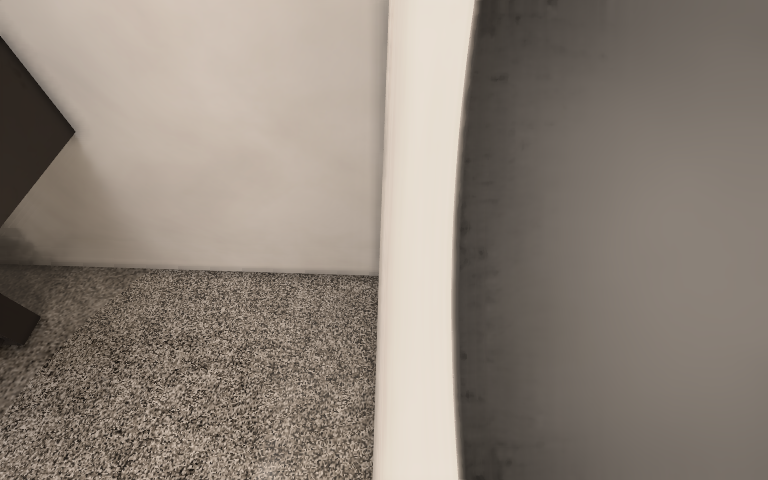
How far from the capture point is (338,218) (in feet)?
3.641

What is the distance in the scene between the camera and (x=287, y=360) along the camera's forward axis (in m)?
1.188

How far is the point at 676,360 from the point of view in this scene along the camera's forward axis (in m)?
0.066

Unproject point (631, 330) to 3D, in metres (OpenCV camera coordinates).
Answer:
(0.052, 0.019, 0.078)

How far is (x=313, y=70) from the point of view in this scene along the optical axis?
2.407 feet

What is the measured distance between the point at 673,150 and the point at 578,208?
0.033m

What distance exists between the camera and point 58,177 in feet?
3.250

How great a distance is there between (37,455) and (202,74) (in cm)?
112.6

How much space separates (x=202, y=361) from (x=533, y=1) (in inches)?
51.45

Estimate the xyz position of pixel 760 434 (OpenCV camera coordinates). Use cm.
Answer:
(5.2, 2.7, 5.2)

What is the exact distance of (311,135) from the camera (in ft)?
2.830

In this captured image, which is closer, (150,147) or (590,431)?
(590,431)

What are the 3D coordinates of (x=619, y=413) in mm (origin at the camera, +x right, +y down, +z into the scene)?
(52, 38, 81)

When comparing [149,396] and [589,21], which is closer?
[589,21]

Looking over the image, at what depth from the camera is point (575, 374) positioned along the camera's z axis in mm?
100

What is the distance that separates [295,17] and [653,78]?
0.715m

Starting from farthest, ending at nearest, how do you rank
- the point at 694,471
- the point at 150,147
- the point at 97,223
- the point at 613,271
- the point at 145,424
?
the point at 97,223
the point at 145,424
the point at 150,147
the point at 613,271
the point at 694,471

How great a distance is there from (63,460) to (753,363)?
1456mm

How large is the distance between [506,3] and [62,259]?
168.4 cm

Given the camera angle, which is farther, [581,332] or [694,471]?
[581,332]

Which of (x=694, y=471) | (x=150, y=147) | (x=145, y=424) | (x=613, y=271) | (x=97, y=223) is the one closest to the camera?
(x=694, y=471)

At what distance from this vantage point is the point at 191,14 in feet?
2.145

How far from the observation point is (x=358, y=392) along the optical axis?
3.732 feet
